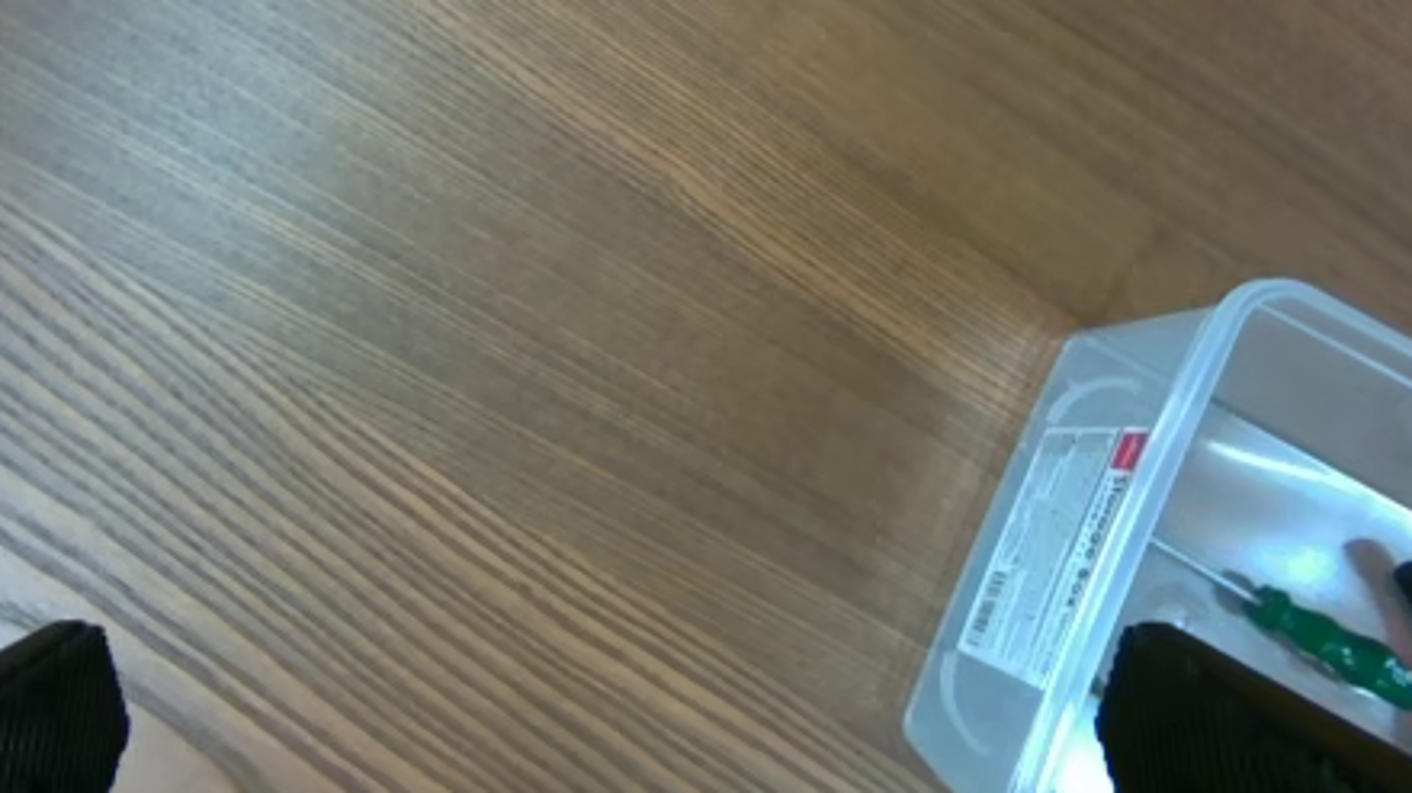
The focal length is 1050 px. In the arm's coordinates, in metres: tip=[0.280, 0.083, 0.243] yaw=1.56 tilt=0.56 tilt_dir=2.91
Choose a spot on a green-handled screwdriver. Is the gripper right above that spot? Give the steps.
Green-handled screwdriver: at (1359, 656)
Going straight down, the gripper lands at: (511, 471)
Error right in the image ~ 0.311 m
Error up in the image ~ -0.066 m
Image right, in the arm's axes = (cos(yaw), sin(yaw)) = (cos(1.56), sin(1.56)) = (0.011, 1.000)
Image up, in the arm's axes = (-sin(yaw), cos(yaw)) = (-1.000, 0.011)
Move = error right * image right + error up * image up = 0.311 * (0.011, 1.000) + (-0.066) * (-1.000, 0.011) = (0.069, 0.310) m
New position = tip + move = (0.280, 0.083) + (0.069, 0.310) = (0.349, 0.393) m
Distance to move = sqrt(0.069**2 + 0.310**2) = 0.318 m
Lined up (within 0.02 m)? 0.318 >= 0.02, so no
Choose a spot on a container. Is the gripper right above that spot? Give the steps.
Container: at (1256, 431)
Going straight down, the gripper lands at: (511, 471)
Error right in the image ~ 0.277 m
Error up in the image ~ 0.016 m
Image right, in the arm's axes = (cos(yaw), sin(yaw)) = (cos(1.56), sin(1.56)) = (0.011, 1.000)
Image up, in the arm's axes = (-sin(yaw), cos(yaw)) = (-1.000, 0.011)
Move = error right * image right + error up * image up = 0.277 * (0.011, 1.000) + 0.016 * (-1.000, 0.011) = (-0.013, 0.277) m
New position = tip + move = (0.280, 0.083) + (-0.013, 0.277) = (0.267, 0.360) m
Distance to move = sqrt((-0.013)**2 + 0.277**2) = 0.277 m
Lined up (within 0.02 m)? 0.277 >= 0.02, so no
